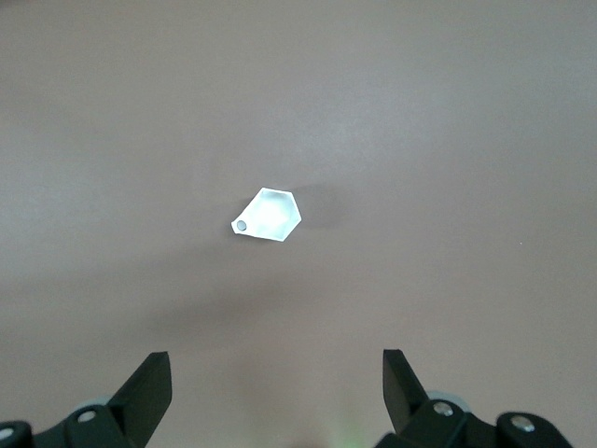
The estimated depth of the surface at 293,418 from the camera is 719mm.
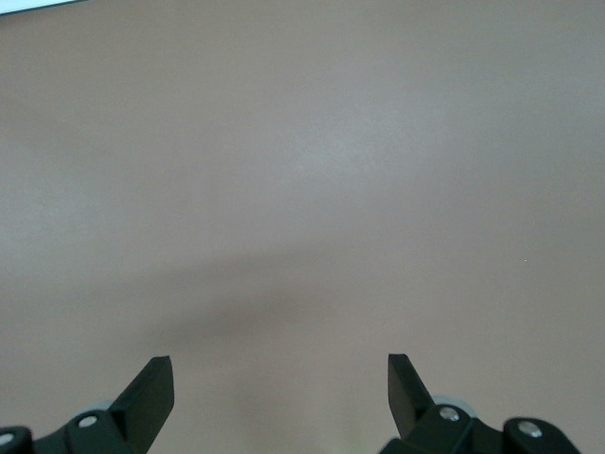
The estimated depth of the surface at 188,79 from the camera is 637mm.
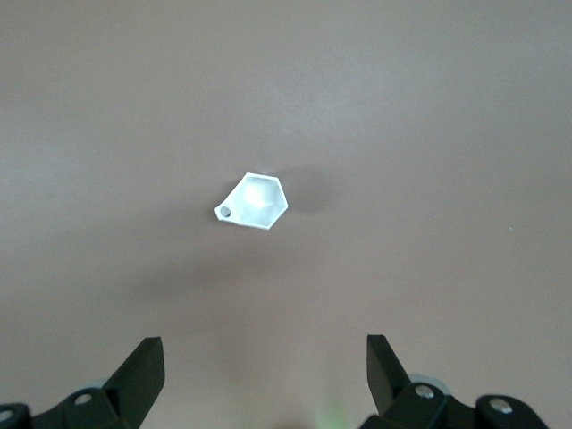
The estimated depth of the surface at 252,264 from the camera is 634mm.
